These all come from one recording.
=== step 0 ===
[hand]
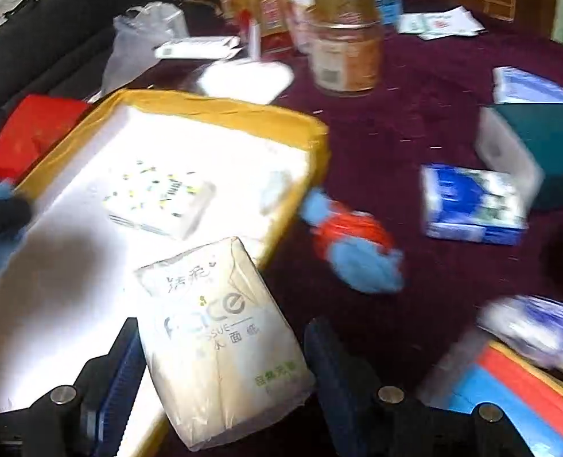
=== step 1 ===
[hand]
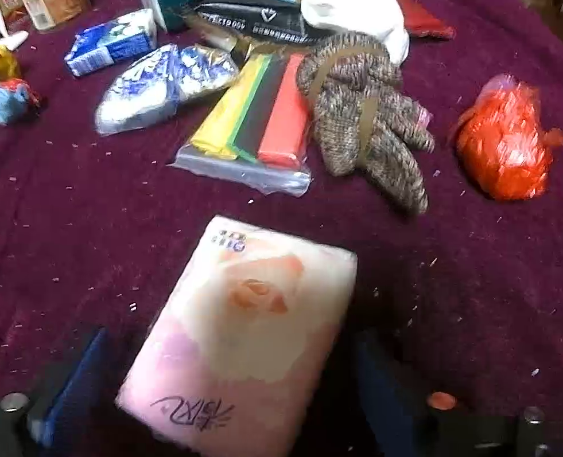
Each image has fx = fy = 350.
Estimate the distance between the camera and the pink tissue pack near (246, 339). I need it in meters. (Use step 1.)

0.10 meters

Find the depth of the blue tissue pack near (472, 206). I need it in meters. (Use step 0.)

0.22 meters

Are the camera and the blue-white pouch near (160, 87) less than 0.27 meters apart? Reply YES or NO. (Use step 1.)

YES

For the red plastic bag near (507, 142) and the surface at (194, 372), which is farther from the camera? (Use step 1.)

the red plastic bag near (507, 142)

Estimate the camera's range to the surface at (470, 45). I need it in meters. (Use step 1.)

0.24 meters

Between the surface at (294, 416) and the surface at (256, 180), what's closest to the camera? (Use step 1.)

the surface at (294, 416)

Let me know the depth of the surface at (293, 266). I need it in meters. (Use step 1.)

0.11 meters

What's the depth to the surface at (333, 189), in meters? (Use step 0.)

0.27 meters

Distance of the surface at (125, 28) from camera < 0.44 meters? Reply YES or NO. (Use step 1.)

YES

